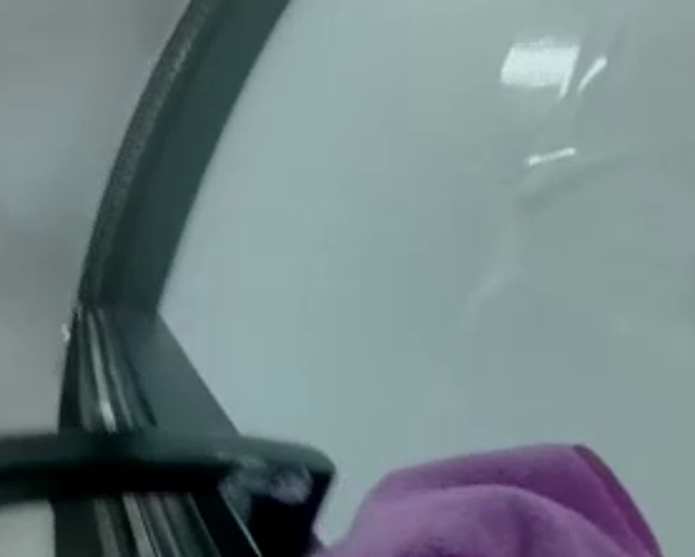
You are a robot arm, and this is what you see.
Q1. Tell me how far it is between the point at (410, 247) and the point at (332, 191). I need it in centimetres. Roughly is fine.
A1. 8

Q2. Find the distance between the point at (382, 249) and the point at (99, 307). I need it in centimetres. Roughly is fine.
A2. 37

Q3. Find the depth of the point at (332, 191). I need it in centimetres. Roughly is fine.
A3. 24

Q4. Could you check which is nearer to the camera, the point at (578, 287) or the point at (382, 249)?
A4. point at (578, 287)

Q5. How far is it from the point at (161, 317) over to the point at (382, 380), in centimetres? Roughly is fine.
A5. 35

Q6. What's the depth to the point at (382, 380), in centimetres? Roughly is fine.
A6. 17

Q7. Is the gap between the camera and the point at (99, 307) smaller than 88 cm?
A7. Yes

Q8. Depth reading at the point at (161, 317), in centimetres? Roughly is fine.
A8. 42

